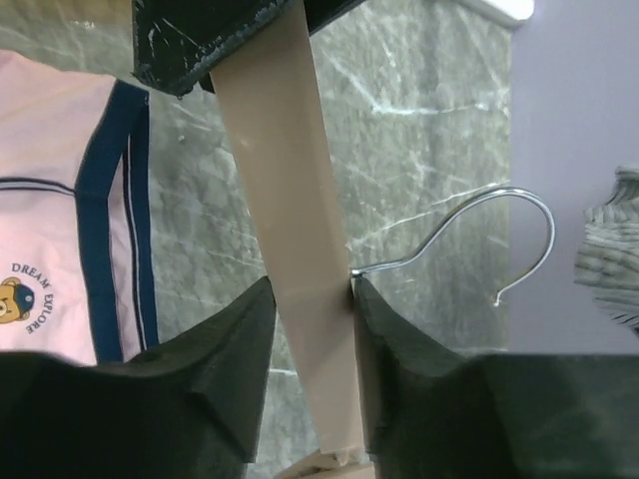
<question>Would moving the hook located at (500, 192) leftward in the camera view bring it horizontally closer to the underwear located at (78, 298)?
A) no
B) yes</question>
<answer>B) yes</answer>
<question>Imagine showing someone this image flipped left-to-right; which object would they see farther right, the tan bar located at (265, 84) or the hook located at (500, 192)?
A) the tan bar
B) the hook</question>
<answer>A) the tan bar</answer>
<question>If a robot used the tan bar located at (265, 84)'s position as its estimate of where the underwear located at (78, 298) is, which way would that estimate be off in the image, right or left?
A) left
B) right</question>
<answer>B) right</answer>
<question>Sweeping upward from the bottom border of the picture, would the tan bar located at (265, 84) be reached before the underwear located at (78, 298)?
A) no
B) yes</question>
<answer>A) no</answer>
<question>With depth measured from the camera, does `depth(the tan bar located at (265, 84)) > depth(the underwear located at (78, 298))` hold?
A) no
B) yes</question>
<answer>A) no</answer>
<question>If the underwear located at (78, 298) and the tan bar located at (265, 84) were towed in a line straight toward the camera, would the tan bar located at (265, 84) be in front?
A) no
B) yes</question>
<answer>B) yes</answer>
